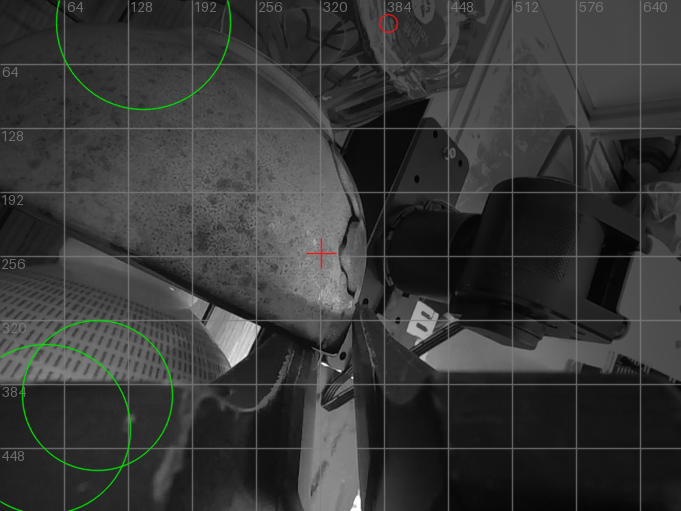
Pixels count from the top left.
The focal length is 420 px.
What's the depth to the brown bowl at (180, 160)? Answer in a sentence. The depth of the brown bowl at (180, 160) is 0.085 meters.
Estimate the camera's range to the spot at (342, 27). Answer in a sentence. The spot at (342, 27) lies at roughly 0.138 meters from the camera.
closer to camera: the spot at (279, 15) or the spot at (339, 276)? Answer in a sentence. For the spot at (279, 15) versus the spot at (339, 276), closer to the camera is the spot at (339, 276).
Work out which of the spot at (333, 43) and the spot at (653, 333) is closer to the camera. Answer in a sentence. Of the spot at (333, 43) and the spot at (653, 333), the one in front from the camera's view is the spot at (333, 43).
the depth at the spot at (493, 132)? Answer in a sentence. Relative to the camera, the spot at (493, 132) sits at a depth of 0.386 meters.
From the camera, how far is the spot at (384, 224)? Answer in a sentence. The spot at (384, 224) has a depth from the camera of 0.295 meters.
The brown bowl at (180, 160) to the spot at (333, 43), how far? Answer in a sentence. The real-world distance between the brown bowl at (180, 160) and the spot at (333, 43) is approximately 0.083 meters.
